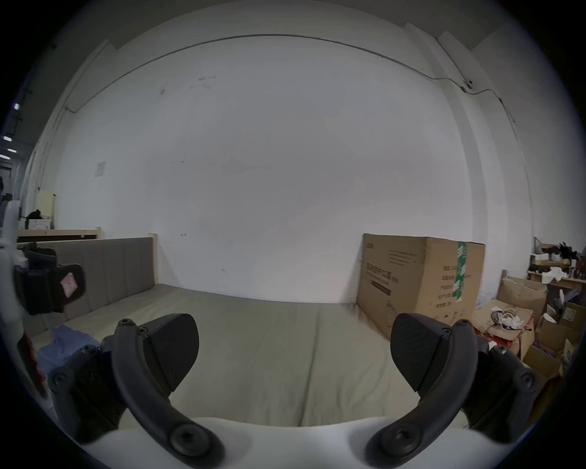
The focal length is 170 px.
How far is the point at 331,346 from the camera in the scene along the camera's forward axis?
62.1 centimetres

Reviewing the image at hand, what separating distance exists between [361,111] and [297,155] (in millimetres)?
697

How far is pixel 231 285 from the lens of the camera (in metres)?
1.096

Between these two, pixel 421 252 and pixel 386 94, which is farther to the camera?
pixel 386 94

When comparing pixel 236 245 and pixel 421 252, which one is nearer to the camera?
pixel 421 252

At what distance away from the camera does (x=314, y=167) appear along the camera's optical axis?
1105mm

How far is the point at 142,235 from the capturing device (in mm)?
1055

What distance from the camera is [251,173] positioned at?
108.8cm

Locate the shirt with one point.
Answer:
(63, 345)

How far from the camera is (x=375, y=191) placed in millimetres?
1116

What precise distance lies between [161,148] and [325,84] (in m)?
1.472

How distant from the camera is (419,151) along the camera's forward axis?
43.49 inches

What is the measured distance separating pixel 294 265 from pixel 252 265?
273 mm

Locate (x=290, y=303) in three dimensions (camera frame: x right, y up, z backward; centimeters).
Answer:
(-1.6, -44.6, -106.9)

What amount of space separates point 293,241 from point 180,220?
0.820m

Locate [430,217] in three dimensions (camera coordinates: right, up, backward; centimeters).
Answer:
(111.9, 13.9, -112.2)

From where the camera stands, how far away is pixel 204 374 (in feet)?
1.231

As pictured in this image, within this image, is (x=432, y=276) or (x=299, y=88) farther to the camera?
(x=299, y=88)
